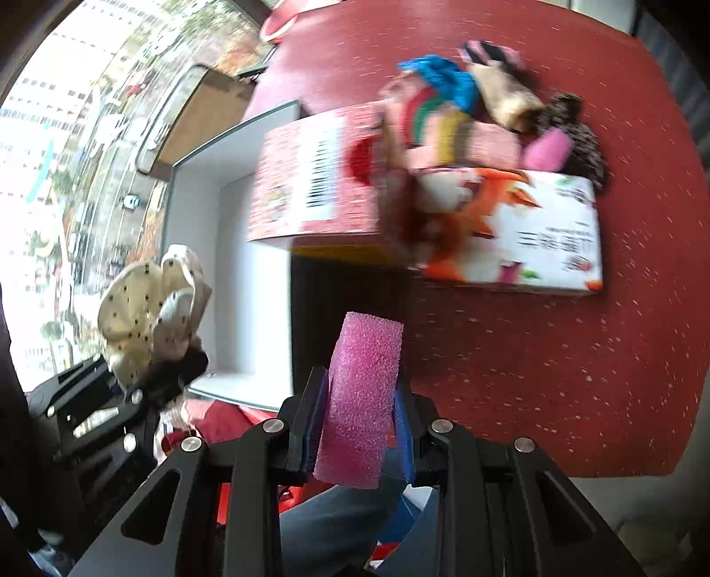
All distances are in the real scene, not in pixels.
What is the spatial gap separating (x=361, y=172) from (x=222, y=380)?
0.929 ft

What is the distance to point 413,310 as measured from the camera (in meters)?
0.266

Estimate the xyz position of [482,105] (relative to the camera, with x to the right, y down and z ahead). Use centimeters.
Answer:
(14.3, -22.8, 23.1)

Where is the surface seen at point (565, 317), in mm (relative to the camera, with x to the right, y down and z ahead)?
(198, 13, 208)

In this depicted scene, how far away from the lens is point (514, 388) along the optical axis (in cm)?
22.5

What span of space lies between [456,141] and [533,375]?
23.0 centimetres

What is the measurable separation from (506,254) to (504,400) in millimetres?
143

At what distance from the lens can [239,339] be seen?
342 mm

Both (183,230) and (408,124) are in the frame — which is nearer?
(408,124)

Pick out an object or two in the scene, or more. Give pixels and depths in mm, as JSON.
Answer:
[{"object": "pink sponge", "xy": [362, 395], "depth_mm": 101}]

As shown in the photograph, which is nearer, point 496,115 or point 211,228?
point 496,115

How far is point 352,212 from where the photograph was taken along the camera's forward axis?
0.433ft

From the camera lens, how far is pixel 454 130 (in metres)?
0.208

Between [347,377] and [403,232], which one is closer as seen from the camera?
[347,377]

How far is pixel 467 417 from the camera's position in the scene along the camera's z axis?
240 mm

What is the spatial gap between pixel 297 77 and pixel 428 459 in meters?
0.506

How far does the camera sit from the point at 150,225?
2.396 metres

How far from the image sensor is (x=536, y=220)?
6.54 inches
